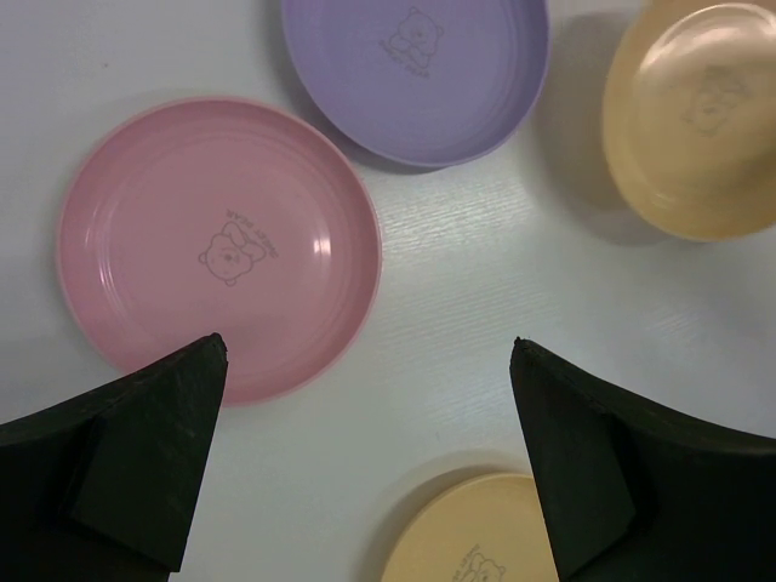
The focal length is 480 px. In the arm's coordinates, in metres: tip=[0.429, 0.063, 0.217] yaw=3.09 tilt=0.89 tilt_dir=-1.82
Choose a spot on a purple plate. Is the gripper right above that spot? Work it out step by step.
Purple plate: pixel (427, 81)
Going straight down, the gripper lands at: (316, 316)
Gap right in the image: about 0.083 m
Gap up in the image: about 0.175 m
Image right, in the arm's axes = (cos(yaw), sin(yaw)) = (cos(3.09), sin(3.09)) = (-0.999, 0.052)
Image up, in the arm's axes = (-sin(yaw), cos(yaw)) = (-0.052, -0.999)
Move = gap right * image right + gap up * image up = 0.083 * (-0.999, 0.052) + 0.175 * (-0.052, -0.999) = (-0.092, -0.171) m
Target = tip + move = (0.429, 0.063) + (-0.092, -0.171) = (0.337, -0.108) m
Length of the move = sqrt((-0.092)^2 + (-0.171)^2) = 0.194 m
Lined up (within 0.02 m)? 0.194 >= 0.02, so no
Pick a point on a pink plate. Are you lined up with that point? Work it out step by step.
Pink plate: pixel (216, 217)
Going straight down, the gripper lands at: (316, 316)
Gap right in the image: about -0.068 m
Gap up in the image: about 0.069 m
Image right, in the arm's axes = (cos(yaw), sin(yaw)) = (cos(3.09), sin(3.09)) = (-0.999, 0.052)
Image up, in the arm's axes = (-sin(yaw), cos(yaw)) = (-0.052, -0.999)
Move = gap right * image right + gap up * image up = -0.068 * (-0.999, 0.052) + 0.069 * (-0.052, -0.999) = (0.064, -0.072) m
Target = tip + move = (0.429, 0.063) + (0.064, -0.072) = (0.493, -0.009) m
Length of the move = sqrt(0.064^2 + (-0.072)^2) = 0.096 m
Lined up (within 0.02 m)? 0.096 >= 0.02, so no
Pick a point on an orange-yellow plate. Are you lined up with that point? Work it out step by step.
Orange-yellow plate: pixel (483, 532)
Going straight down, the gripper lands at: (316, 316)
Gap right in the image: about 0.138 m
Gap up in the image: about -0.184 m
Image right, in the arm's axes = (cos(yaw), sin(yaw)) = (cos(3.09), sin(3.09)) = (-0.999, 0.052)
Image up, in the arm's axes = (-sin(yaw), cos(yaw)) = (-0.052, -0.999)
Move = gap right * image right + gap up * image up = 0.138 * (-0.999, 0.052) + (-0.184) * (-0.052, -0.999) = (-0.128, 0.191) m
Target = tip + move = (0.429, 0.063) + (-0.128, 0.191) = (0.301, 0.254) m
Length of the move = sqrt((-0.128)^2 + 0.191^2) = 0.230 m
Lined up (within 0.02 m)? 0.230 >= 0.02, so no
